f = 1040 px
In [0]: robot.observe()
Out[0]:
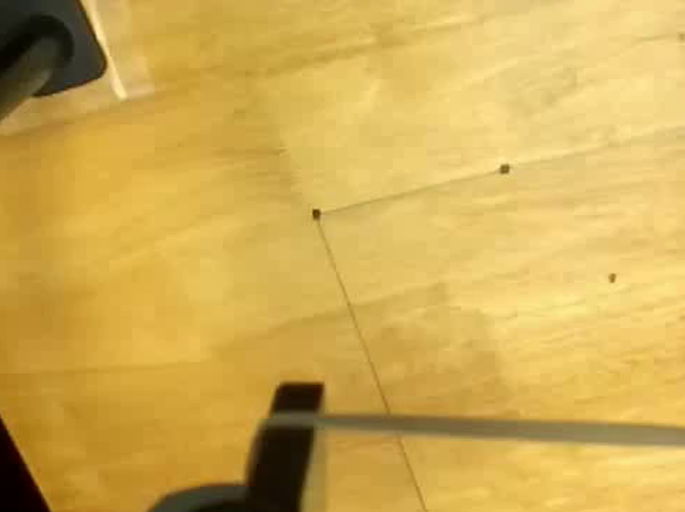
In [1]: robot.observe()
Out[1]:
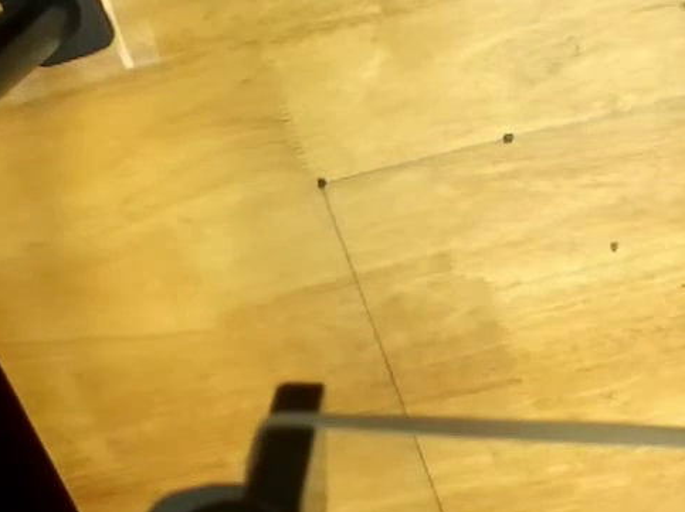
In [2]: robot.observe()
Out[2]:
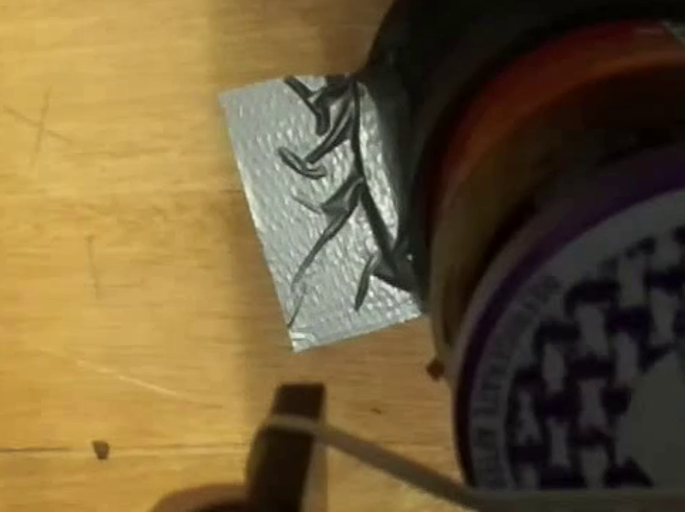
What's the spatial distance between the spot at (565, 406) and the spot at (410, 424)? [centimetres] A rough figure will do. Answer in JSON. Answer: {"result_cm": 16}
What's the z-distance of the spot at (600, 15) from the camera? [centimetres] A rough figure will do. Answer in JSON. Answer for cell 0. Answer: {"result_cm": 51}
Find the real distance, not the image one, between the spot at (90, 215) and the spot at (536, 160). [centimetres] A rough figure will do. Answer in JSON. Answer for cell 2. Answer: {"result_cm": 16}
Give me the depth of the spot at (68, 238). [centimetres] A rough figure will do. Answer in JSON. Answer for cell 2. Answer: {"result_cm": 27}
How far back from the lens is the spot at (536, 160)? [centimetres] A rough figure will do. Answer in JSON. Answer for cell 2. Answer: {"result_cm": 14}
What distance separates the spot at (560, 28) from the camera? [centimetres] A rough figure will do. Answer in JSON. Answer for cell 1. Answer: {"result_cm": 52}
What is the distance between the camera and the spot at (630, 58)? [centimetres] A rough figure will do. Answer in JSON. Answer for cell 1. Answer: {"result_cm": 53}
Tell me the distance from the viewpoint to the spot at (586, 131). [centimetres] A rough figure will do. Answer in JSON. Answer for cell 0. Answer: {"result_cm": 53}
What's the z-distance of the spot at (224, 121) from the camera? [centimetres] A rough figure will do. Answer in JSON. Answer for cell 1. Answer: {"result_cm": 56}
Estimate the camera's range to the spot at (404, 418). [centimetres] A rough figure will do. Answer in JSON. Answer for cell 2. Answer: {"result_cm": 28}
